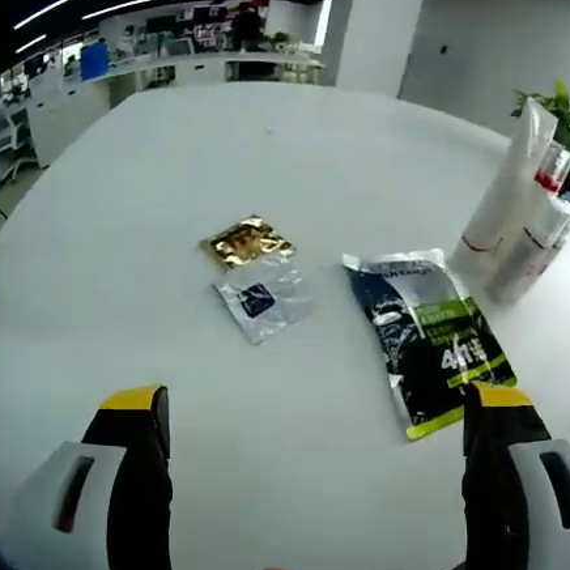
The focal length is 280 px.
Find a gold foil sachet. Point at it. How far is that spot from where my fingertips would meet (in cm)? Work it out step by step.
Where the fingertips would meet: at (303, 377), depth: about 12.4 cm
Gold foil sachet: at (250, 239), depth: about 24.9 cm
Forward = object depth - fingertip depth = 24.9 - 12.4 = 12.5 cm
Right of the fingertips: about -5.1 cm
Down from the fingertips: about -7.8 cm
Distance = sqrt(forward^2 + right^2 + down^2) = sqrt(12.5^2 + (-5.1)^2 + (-7.8)^2) = 15.6 cm
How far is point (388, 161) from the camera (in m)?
0.429
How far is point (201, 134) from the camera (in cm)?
41.6
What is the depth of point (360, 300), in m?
0.216
